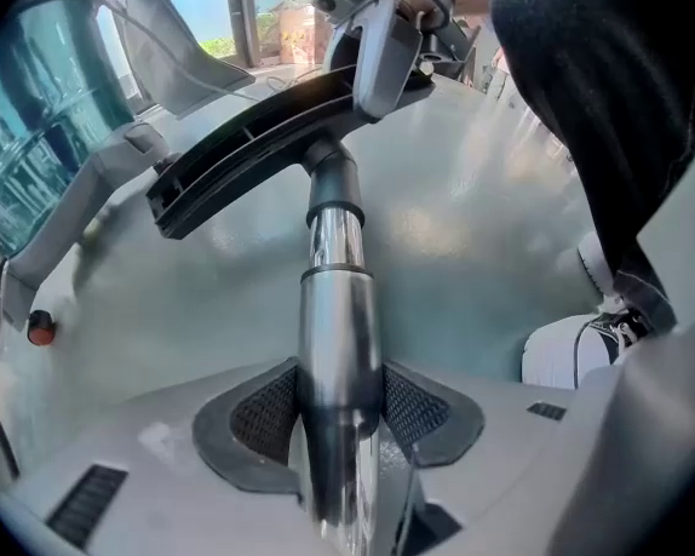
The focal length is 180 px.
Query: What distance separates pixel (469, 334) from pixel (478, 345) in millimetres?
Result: around 14 mm
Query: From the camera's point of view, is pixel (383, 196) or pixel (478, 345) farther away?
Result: pixel (383, 196)
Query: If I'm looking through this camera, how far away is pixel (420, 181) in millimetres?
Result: around 204 mm
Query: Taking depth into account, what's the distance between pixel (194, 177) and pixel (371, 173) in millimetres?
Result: around 181 mm
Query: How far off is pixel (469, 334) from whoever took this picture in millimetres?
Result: around 135 mm
